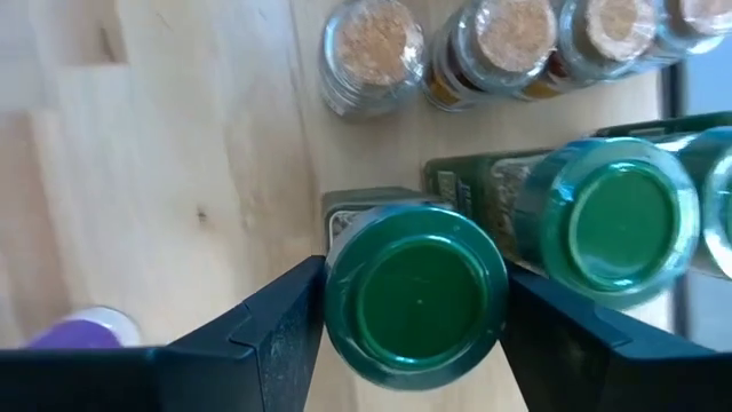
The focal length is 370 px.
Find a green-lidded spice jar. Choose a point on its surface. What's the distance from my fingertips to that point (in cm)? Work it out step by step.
Where the fingertips would meet: at (407, 270), depth ≈ 10.9 cm
Green-lidded spice jar: at (414, 291), depth ≈ 8.4 cm
Ahead = object depth - fingertip depth = 8.4 - 10.9 = -2.5 cm
Right of the fingertips ≈ -0.1 cm
Down from the fingertips ≈ 0.1 cm
Straight-line distance = sqrt(ahead^2 + right^2 + down^2) = sqrt((-2.5)^2 + (-0.1)^2 + 0.1^2) = 2.5 cm
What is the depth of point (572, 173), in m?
0.093
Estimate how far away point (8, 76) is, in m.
0.202
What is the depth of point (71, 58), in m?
0.205
